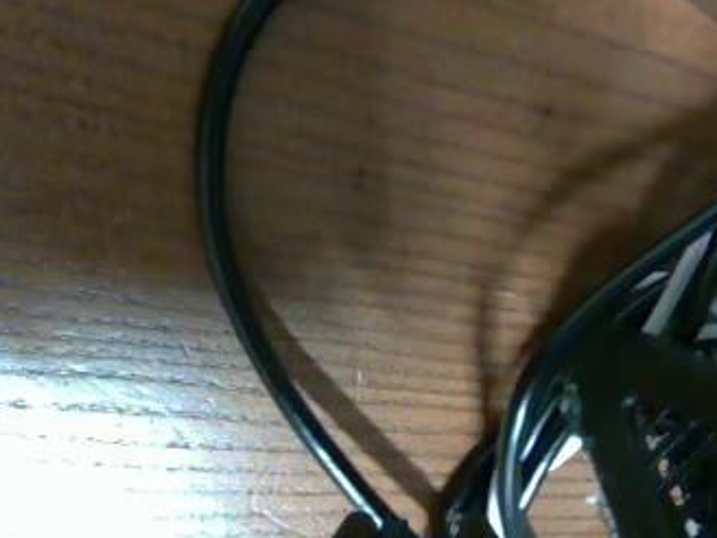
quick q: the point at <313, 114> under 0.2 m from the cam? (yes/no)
Yes
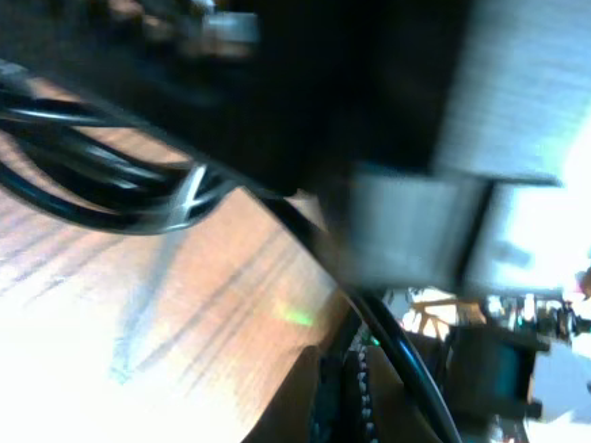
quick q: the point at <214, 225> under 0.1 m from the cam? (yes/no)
No
